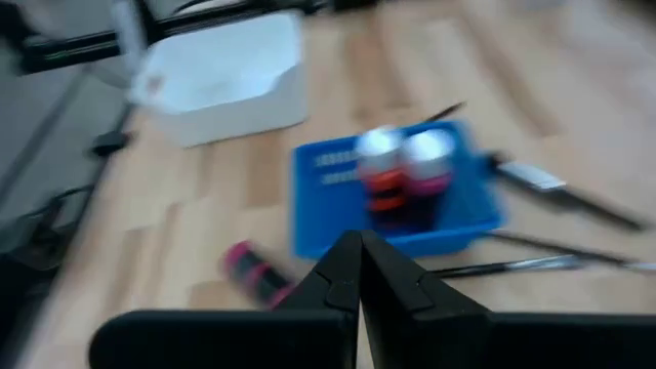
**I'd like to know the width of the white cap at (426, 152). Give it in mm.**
~35 millimeters

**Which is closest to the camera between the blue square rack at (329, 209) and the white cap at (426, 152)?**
the white cap

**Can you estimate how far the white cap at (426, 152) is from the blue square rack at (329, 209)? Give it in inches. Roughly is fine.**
~5 inches

